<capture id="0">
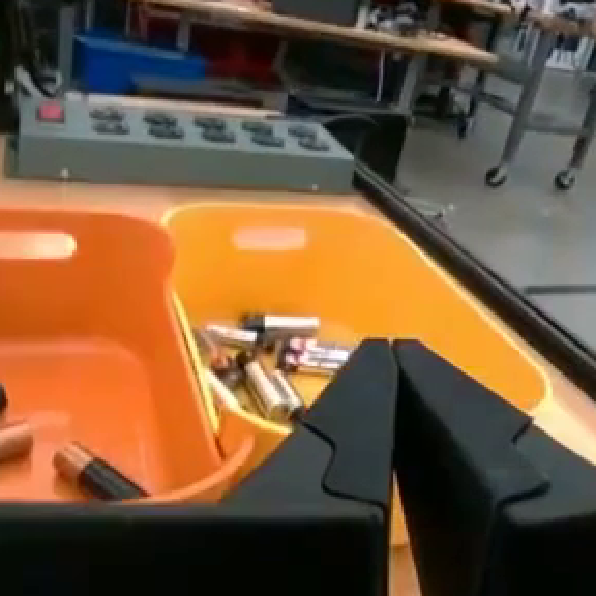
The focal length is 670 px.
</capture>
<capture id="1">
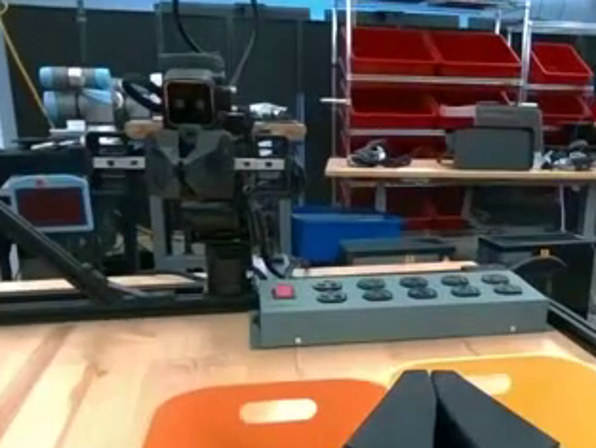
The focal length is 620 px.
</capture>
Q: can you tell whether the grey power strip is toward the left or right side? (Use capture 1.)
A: Right
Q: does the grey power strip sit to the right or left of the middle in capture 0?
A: Left
